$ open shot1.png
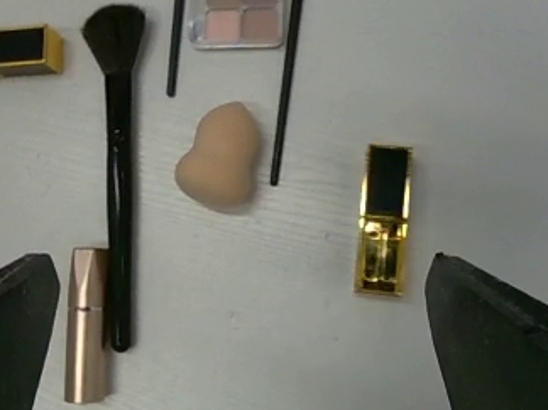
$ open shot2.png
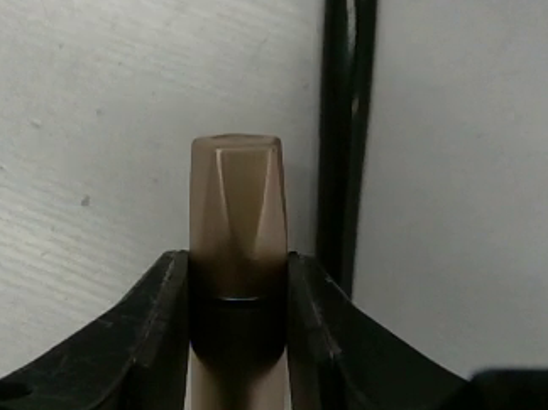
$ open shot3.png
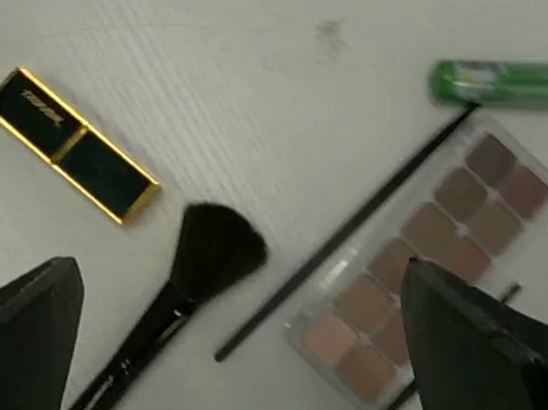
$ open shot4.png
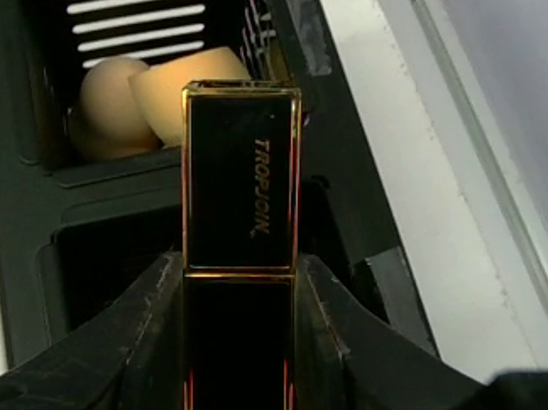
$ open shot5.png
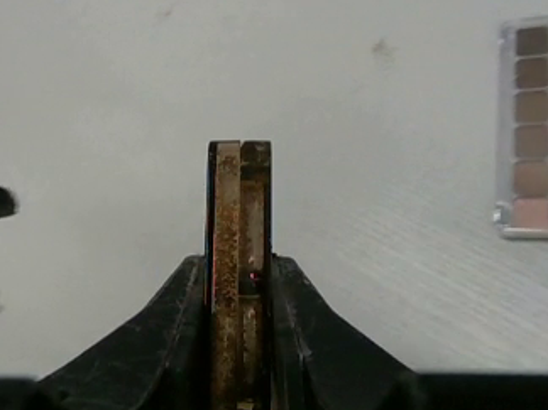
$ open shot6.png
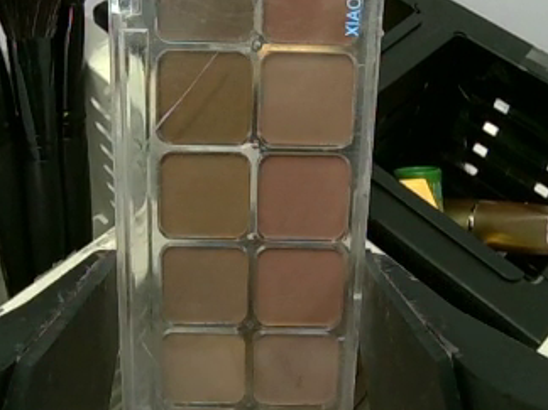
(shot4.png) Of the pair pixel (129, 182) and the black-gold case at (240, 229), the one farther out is pixel (129, 182).
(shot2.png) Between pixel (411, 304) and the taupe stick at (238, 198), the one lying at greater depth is pixel (411, 304).
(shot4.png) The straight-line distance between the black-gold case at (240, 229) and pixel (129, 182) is 5.9 centimeters.
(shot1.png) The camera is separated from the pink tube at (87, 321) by 34.4 centimeters.
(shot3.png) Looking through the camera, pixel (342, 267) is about 29.0 centimeters away.
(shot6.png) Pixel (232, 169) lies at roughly 12.3 centimeters from the camera.
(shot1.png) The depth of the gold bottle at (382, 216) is 32.8 centimeters.
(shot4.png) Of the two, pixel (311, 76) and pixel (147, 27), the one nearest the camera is pixel (311, 76).
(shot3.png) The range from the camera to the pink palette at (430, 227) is 29.4 centimeters.
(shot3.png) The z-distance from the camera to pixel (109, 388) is 27.3 centimeters.
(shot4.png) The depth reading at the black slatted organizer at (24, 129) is 18.0 centimeters.
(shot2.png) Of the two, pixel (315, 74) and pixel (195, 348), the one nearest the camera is pixel (195, 348).
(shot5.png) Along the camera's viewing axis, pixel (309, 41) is 46.7 centimeters out.
